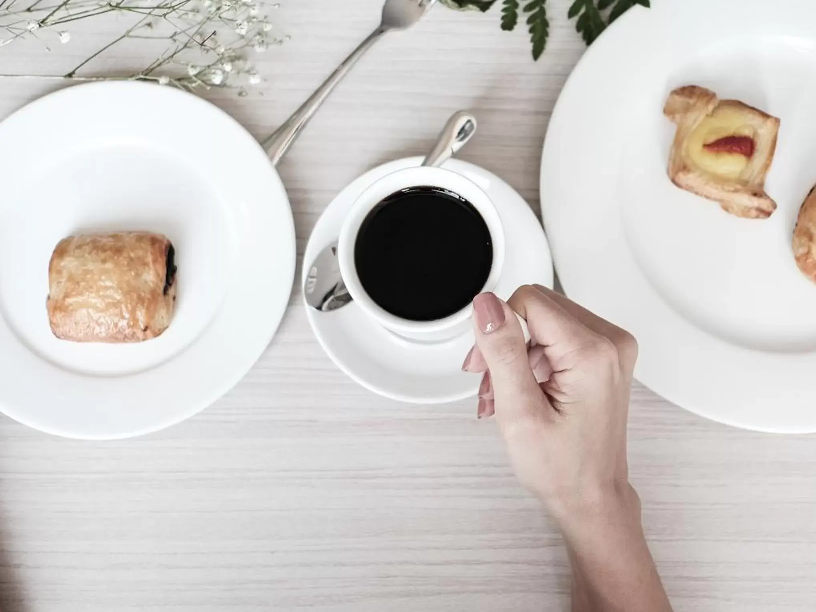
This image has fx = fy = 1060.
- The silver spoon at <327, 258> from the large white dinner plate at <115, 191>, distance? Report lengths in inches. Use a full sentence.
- The silver spoon at <327, 258> and the large white dinner plate at <115, 191> are 5.3 inches apart.
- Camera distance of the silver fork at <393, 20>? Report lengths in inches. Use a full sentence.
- The distance from the camera to the silver fork at <393, 20> is 24.9 inches.
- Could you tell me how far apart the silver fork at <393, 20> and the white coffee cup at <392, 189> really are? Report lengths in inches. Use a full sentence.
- The silver fork at <393, 20> and the white coffee cup at <392, 189> are 4.6 inches apart.
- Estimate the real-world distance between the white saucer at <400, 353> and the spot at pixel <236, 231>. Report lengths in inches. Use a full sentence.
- The white saucer at <400, 353> and the spot at pixel <236, 231> sit about 4.7 inches from each other.
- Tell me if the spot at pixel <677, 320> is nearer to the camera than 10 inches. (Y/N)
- N
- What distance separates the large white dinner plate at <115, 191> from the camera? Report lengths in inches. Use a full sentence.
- In this image, the depth of the large white dinner plate at <115, 191> is roughly 24.5 inches.
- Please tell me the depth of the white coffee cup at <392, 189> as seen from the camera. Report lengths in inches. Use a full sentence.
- The depth of the white coffee cup at <392, 189> is 22.5 inches.
